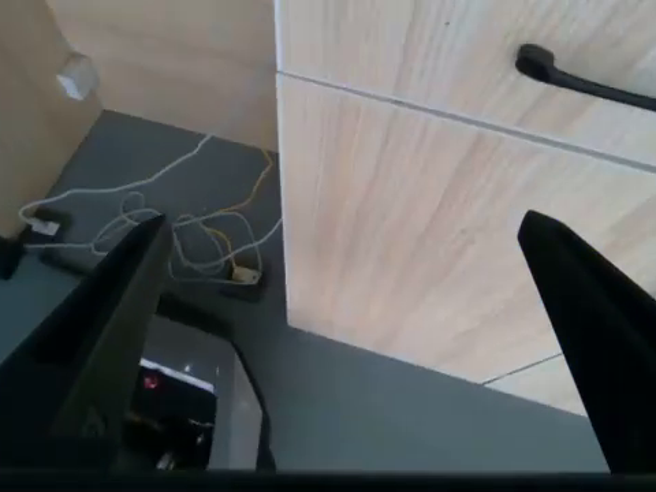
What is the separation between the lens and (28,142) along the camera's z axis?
1110mm

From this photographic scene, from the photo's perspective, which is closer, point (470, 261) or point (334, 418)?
point (470, 261)

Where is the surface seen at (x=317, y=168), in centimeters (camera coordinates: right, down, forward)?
(-1.0, -7.3, 42.8)

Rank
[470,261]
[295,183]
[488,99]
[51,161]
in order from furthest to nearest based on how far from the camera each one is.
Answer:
1. [51,161]
2. [470,261]
3. [295,183]
4. [488,99]

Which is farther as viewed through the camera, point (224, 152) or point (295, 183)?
point (224, 152)

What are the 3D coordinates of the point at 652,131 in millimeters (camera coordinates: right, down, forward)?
(204, -72, 284)

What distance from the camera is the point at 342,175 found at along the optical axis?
0.428 meters

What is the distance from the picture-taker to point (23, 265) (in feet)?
3.767

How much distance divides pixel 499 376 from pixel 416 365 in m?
0.189

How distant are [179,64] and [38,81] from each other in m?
0.344

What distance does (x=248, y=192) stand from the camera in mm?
1239

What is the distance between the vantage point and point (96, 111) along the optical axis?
131.5cm

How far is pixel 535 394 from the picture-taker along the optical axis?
1.009m

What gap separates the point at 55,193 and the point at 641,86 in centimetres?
135.2

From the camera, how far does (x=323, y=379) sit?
3.442 feet

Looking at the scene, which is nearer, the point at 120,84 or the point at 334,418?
the point at 334,418

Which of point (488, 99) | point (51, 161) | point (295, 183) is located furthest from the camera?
point (51, 161)

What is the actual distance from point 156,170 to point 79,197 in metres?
0.221

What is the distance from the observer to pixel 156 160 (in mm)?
1262

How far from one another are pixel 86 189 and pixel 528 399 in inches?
49.95

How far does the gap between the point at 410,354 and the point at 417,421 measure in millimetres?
157

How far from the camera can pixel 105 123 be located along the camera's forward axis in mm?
1295

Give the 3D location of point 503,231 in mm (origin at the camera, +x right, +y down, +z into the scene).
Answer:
(179, -14, 459)
